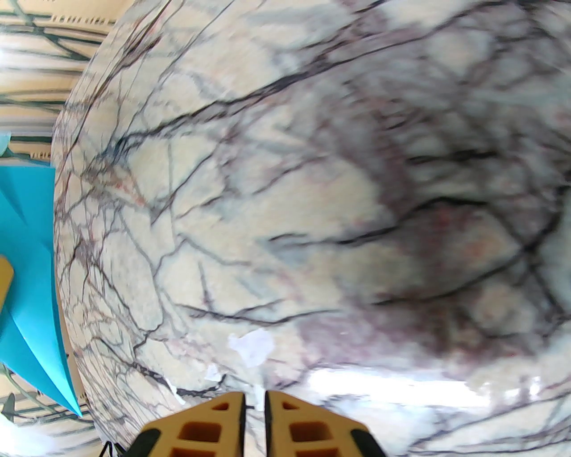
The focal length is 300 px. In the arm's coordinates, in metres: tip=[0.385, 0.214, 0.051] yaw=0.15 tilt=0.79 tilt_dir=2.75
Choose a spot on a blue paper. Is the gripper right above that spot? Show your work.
Blue paper: at (32, 351)
Going straight down, the gripper lands at: (335, 330)
Offset right in the picture ~ -0.158 m
Offset up in the picture ~ -0.040 m
Picture right, in the arm's axes = (cos(yaw), sin(yaw)) = (cos(0.15), sin(0.15)) = (0.989, 0.149)
Picture up, in the arm's axes = (-sin(yaw), cos(yaw)) = (-0.149, 0.989)
Move = offset right * picture right + offset up * picture up = -0.158 * (0.989, 0.149) + (-0.040) * (-0.149, 0.989) = (-0.150, -0.063) m
Target = tip + move = (0.385, 0.214) + (-0.150, -0.063) = (0.235, 0.151) m
Distance to move = sqrt((-0.150)**2 + (-0.063)**2) = 0.163 m
Lined up (within 0.02 m)? 0.163 >= 0.02, so no
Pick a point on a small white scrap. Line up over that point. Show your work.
Small white scrap: at (254, 346)
Going straight down, the gripper lands at: (335, 330)
Offset right in the picture ~ -0.049 m
Offset up in the picture ~ -0.023 m
Picture right, in the arm's axes = (cos(yaw), sin(yaw)) = (cos(0.15), sin(0.15)) = (0.989, 0.149)
Picture up, in the arm's axes = (-sin(yaw), cos(yaw)) = (-0.149, 0.989)
Move = offset right * picture right + offset up * picture up = -0.049 * (0.989, 0.149) + (-0.023) * (-0.149, 0.989) = (-0.045, -0.030) m
Target = tip + move = (0.385, 0.214) + (-0.045, -0.030) = (0.340, 0.184) m
Distance to move = sqrt((-0.045)**2 + (-0.030)**2) = 0.054 m
Lined up before the move (within 0.02 m)? 0.054 >= 0.02, so no
